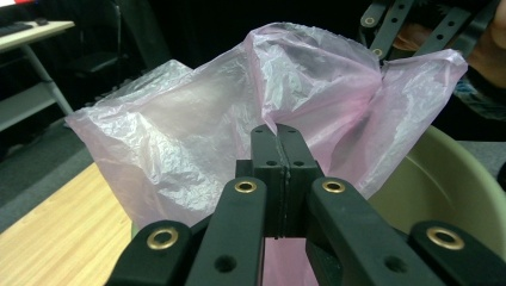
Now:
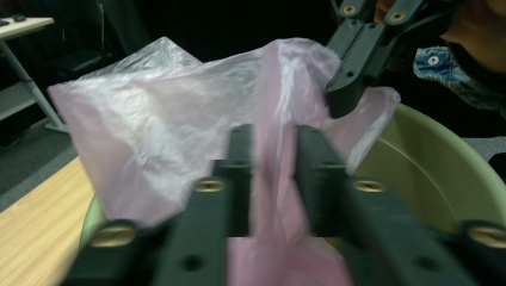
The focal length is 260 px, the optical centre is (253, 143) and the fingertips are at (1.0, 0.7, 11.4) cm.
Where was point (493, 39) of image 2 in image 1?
[495, 64]
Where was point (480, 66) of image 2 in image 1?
[487, 82]
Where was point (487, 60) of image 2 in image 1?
[493, 77]
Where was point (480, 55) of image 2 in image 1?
[487, 73]
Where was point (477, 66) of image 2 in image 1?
[485, 82]
